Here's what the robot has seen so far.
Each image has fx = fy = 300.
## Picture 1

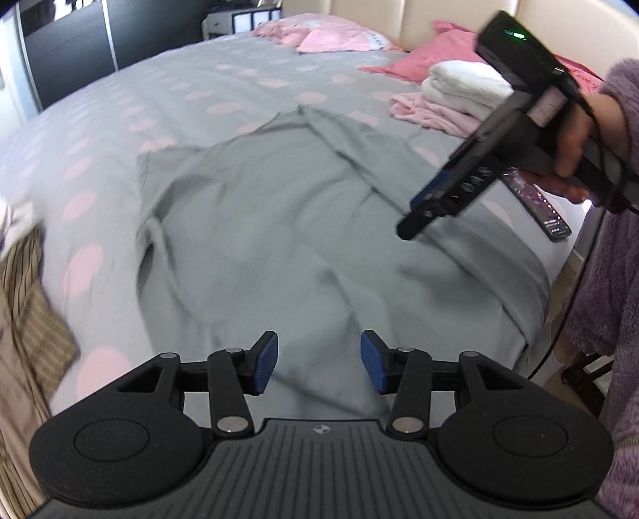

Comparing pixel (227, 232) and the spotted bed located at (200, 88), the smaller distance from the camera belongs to pixel (227, 232).
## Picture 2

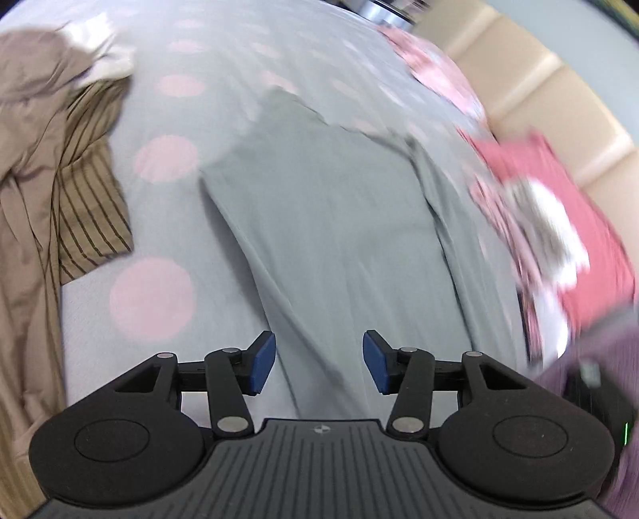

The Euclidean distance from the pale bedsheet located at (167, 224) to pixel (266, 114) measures 22.8 centimeters.
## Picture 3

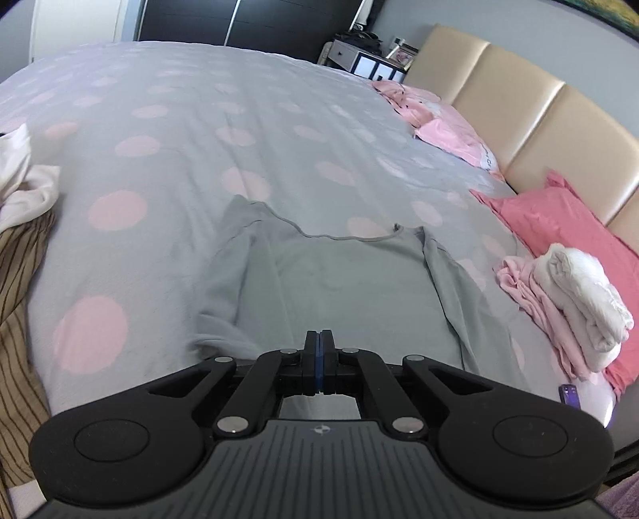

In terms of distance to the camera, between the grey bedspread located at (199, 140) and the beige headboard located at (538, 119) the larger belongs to the beige headboard.
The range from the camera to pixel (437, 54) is 123.2 centimeters.
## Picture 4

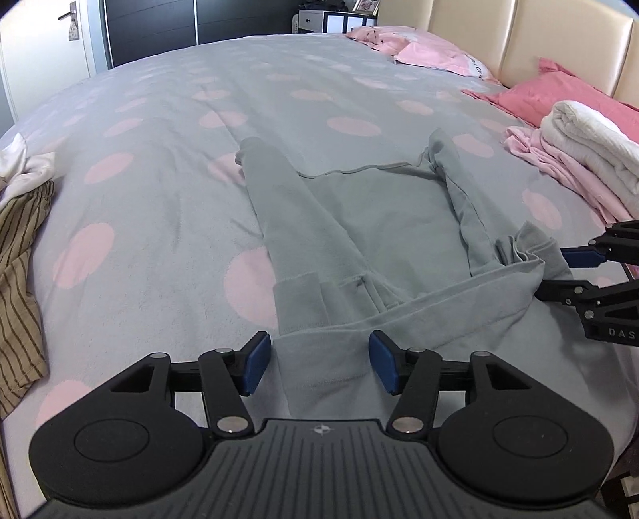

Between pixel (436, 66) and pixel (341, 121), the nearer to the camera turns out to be pixel (341, 121).
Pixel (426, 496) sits 3.9 centimeters from the camera.
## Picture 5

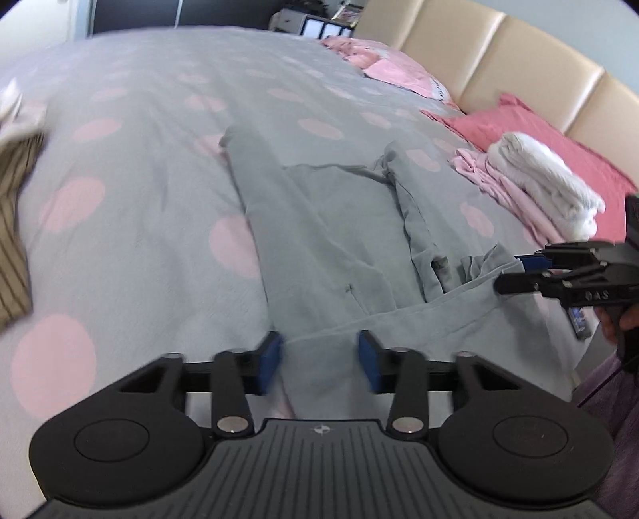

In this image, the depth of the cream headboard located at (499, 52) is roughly 77.7 centimeters.
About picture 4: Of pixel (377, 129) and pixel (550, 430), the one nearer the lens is pixel (550, 430).
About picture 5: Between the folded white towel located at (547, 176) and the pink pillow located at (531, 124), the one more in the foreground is the folded white towel.
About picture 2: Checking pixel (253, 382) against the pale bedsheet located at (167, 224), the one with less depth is pixel (253, 382).
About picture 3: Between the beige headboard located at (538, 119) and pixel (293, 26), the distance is 181.3 centimeters.
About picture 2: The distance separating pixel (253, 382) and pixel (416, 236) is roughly 35.2 centimeters.
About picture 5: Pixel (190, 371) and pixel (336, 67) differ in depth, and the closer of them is pixel (190, 371).
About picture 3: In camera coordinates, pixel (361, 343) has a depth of 28.3 centimeters.
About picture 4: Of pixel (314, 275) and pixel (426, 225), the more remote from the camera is pixel (426, 225).
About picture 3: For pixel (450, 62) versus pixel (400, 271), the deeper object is pixel (450, 62).
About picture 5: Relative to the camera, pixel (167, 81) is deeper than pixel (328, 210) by 13.3 centimeters.
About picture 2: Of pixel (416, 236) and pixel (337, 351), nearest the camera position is pixel (337, 351).
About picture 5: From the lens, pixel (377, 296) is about 20.6 centimeters away.
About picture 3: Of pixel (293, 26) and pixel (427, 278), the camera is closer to pixel (427, 278).
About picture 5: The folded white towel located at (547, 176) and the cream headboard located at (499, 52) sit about 84.5 centimeters from each other.
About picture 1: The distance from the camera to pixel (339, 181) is 37.4 centimeters.
